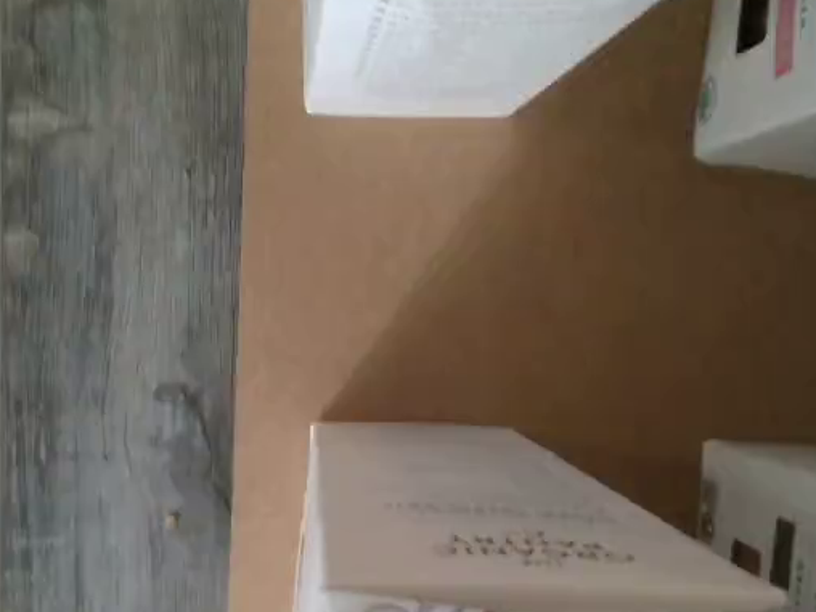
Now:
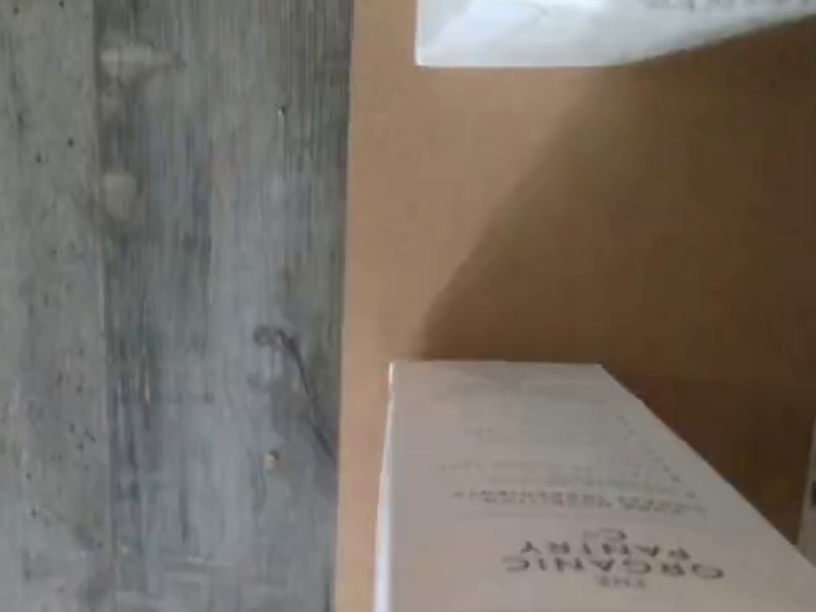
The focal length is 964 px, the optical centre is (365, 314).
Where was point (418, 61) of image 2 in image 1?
[308, 110]
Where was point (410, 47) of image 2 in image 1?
[300, 97]
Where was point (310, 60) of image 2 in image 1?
[213, 125]
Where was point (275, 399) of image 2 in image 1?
[176, 457]
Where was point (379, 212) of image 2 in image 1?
[273, 253]
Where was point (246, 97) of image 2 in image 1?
[150, 159]
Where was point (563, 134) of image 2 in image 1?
[444, 180]
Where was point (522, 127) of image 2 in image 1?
[407, 174]
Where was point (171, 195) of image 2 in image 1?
[73, 252]
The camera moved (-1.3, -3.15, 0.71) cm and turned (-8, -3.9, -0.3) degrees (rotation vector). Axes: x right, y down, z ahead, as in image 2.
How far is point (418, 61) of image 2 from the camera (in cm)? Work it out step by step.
Same point in image 1: (308, 110)
Lens distortion: small
With the camera's turn undone = (308, 110) rotated by (8, 3.9, 0.3) degrees = (374, -36)
Shift in y = -36 - 61 = -97 px
Pixels from centre = -36 - 314 = -350 px
Depth = (focal length · move down - pixels from centre · move ahead) / shift = (964 · (-3.15) - (-350) · 0.71) / (-97) = (-3036.6 - (-248.5)) / (-97) = -2788.1 / (-97) = 28.7 cm
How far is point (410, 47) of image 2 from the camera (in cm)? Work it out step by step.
Same point in image 1: (300, 97)
Lens distortion: small
With the camera's turn undone = (300, 97) rotated by (8, 3.9, 0.3) degrees = (366, -50)
Shift in y = -50 - 47 = -97 px
Pixels from centre = -50 - 314 = -364 px
Depth = (focal length · move down - pixels from centre · move ahead) / shift = (964 · (-3.15) - (-364) · 0.71) / (-97) = (-3036.6 - (-258.44)) / (-97) = -2778.16 / (-97) = 28.6 cm
